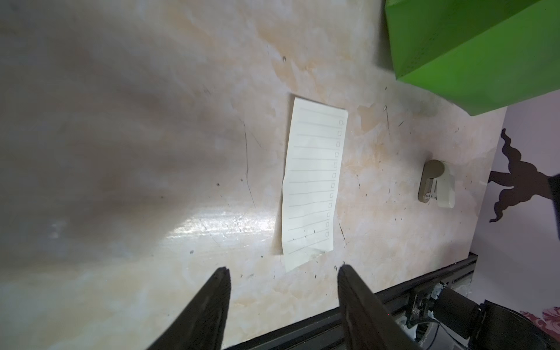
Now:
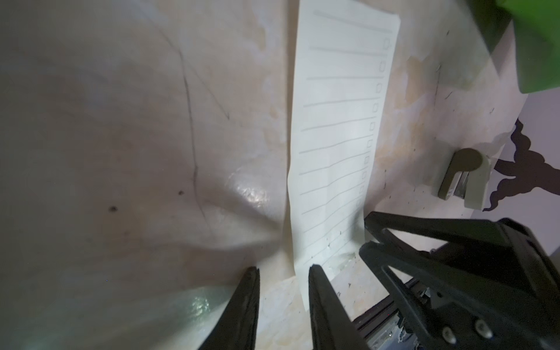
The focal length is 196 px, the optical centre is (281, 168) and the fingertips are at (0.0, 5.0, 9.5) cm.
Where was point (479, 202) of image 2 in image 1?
[447, 202]
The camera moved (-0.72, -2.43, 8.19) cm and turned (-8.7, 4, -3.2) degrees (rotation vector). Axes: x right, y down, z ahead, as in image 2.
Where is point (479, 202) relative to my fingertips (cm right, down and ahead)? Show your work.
Match in image 1: (447, 202)
Lens distortion: small
With the camera's turn undone = (447, 202) rotated by (8.7, -4, 3.2) degrees = (421, 179)
Parallax in x = 421 - 479 = -58 px
Pixels from centre = 421 - 281 = 140 px
Depth = (focal length × move right - pixels from centre × move ahead) / parallax = (196 × (-0.72) - 140 × 8.19) / (-58) = (-141.12 - 1146.6) / (-58) = -1287.72 / (-58) = 22.2 cm
Right of the camera ≈ 22.4 cm
Down from the camera ≈ 3.7 cm
Offset = (right, down, depth) - fingertips = (22.4, 3.7, 22.2) - (0.0, 5.0, 9.5) = (22.4, -1.3, 12.7) cm
Between the fingers? no
